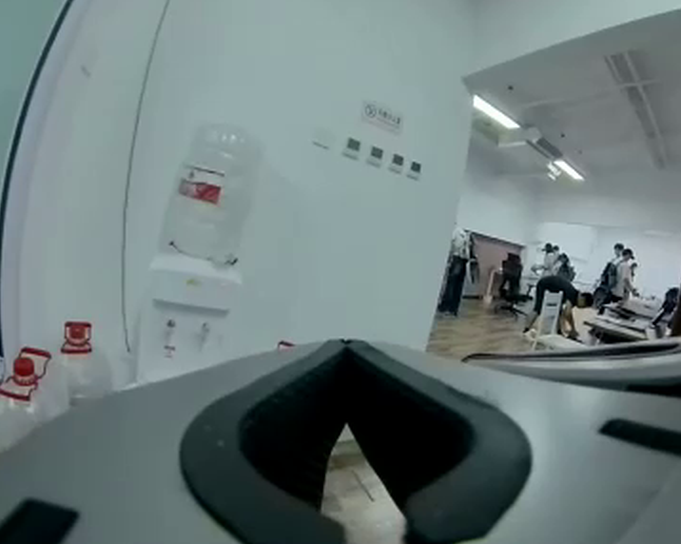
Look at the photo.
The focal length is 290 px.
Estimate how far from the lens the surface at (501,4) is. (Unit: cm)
Relative to the camera, the surface at (501,4) sits at a depth of 115.7 centimeters.

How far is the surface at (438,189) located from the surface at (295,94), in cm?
The surface at (438,189) and the surface at (295,94) sit about 93.6 centimeters from each other.

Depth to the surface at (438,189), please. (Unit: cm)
The z-distance from the camera to the surface at (438,189) is 152.5 centimeters.

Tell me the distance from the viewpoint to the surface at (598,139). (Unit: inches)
From the lens, the surface at (598,139) is about 136.3 inches away.

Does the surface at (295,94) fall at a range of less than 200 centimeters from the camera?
yes

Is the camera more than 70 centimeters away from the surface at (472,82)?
yes

